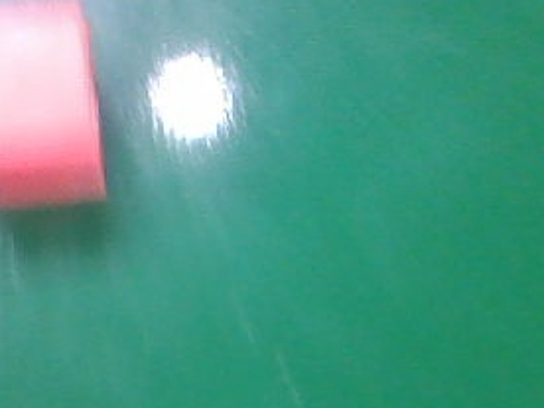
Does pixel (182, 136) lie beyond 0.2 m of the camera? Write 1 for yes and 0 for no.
1
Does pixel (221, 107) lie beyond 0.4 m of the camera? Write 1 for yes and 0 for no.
0
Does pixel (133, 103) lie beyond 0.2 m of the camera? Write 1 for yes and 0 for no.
1
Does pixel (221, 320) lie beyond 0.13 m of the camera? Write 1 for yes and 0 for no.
1
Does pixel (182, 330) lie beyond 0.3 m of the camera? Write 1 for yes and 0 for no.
0
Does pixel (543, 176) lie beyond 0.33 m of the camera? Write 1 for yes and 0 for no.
0
